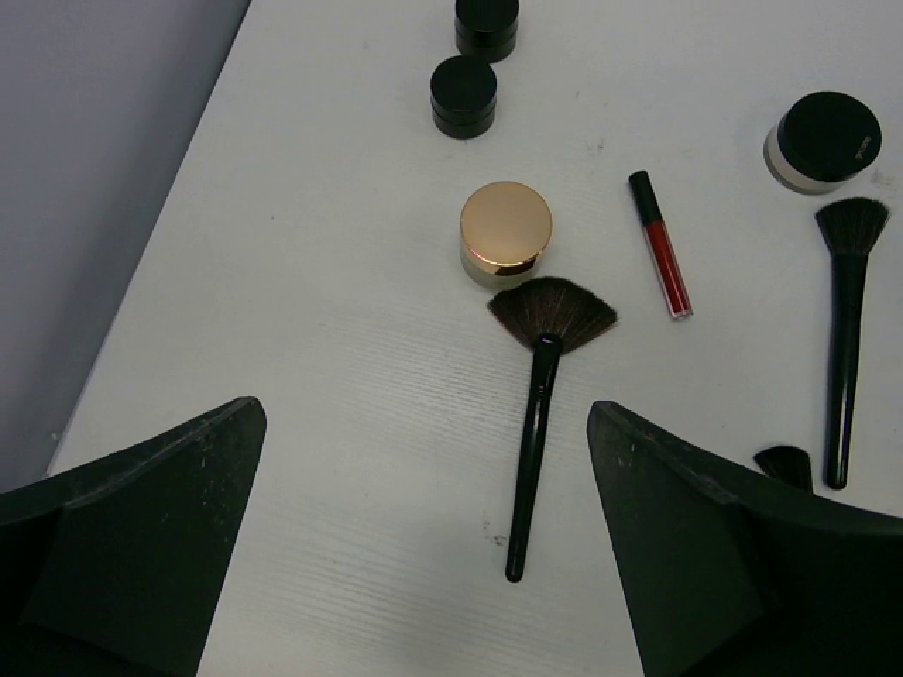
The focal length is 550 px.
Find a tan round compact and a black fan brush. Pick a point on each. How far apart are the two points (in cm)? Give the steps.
Tan round compact: pixel (505, 219), depth ≈ 32.5 cm
Black fan brush: pixel (550, 313), depth ≈ 34.9 cm
Offset in the image plane ≈ 6.3 cm
Depth offset = 34.9 − 32.5 = 2.4 cm
Total distance = √(offset in the image plane² + depth offset²) = √(6.3² + 2.4²) = 6.7 cm
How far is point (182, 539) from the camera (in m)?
0.105
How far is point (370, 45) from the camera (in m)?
0.408
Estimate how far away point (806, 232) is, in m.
0.366
